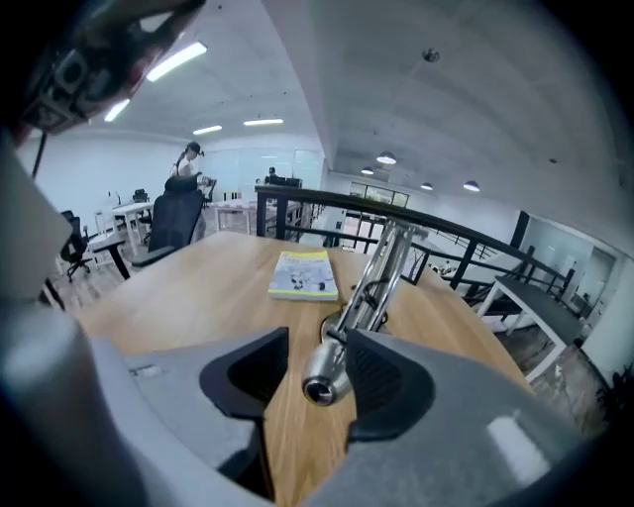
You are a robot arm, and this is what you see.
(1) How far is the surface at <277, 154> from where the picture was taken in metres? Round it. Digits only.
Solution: 4.6
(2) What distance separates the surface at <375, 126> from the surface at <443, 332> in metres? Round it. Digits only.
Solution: 5.5
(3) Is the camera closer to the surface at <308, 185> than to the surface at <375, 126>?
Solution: No.
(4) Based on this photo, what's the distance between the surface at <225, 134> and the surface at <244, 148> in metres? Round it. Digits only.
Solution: 1.0
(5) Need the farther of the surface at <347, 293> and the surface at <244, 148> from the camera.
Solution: surface at <244, 148>
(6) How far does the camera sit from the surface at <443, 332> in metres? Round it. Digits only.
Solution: 0.3
